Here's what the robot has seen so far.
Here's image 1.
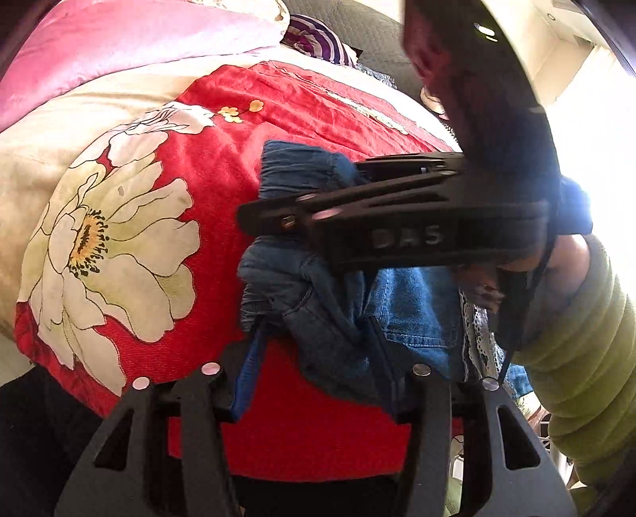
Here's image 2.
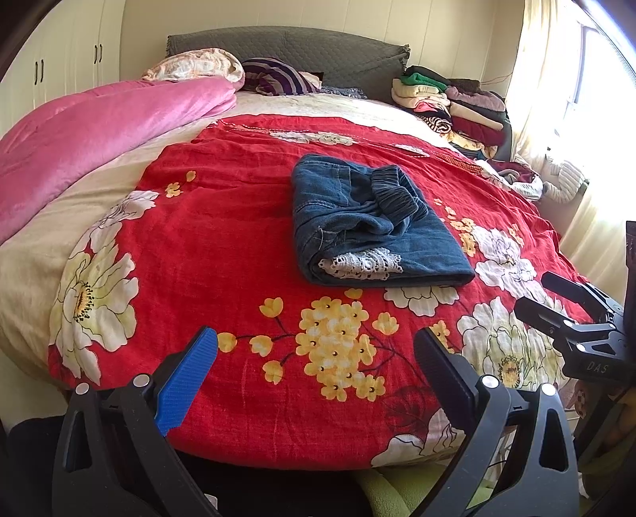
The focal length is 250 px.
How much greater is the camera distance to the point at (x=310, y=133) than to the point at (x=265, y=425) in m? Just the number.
0.404
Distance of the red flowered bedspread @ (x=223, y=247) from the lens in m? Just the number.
0.222
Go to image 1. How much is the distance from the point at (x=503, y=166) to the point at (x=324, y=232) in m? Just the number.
0.070
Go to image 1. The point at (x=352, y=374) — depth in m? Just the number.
0.108
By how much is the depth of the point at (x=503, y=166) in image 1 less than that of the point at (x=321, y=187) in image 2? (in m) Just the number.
0.169
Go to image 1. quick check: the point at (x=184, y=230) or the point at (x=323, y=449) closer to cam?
point at (x=323, y=449)
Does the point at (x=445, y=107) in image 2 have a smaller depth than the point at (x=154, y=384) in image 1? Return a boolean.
False
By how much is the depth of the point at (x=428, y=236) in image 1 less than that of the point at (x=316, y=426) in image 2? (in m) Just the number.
0.077
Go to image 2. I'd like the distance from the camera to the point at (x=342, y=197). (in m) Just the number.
0.230
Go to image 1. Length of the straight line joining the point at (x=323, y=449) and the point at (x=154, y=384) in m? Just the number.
0.090
